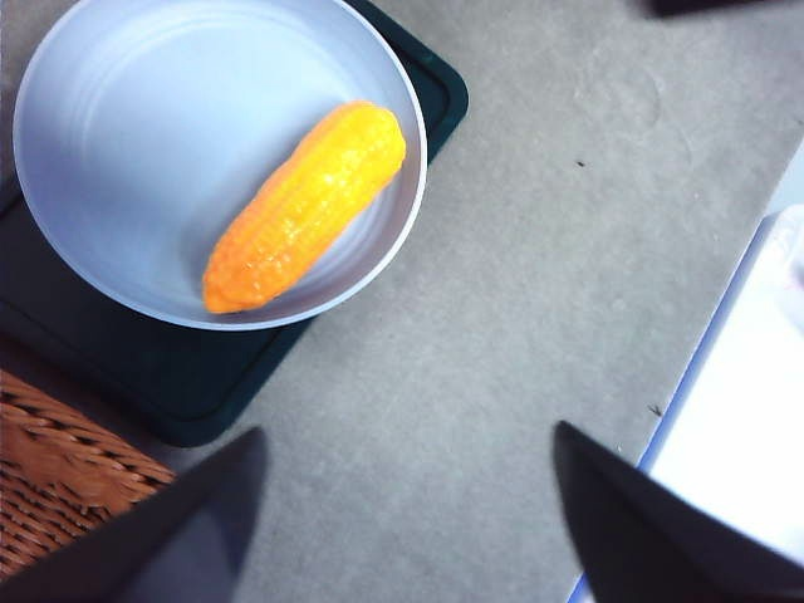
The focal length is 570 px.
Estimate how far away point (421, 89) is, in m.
0.353
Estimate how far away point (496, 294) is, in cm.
34.4
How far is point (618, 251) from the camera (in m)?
0.367
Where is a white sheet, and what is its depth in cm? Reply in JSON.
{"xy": [754, 416], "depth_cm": 36.6}
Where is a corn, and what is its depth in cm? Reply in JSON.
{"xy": [304, 205], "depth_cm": 27.1}
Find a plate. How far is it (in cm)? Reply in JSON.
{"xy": [152, 151], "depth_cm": 30.7}
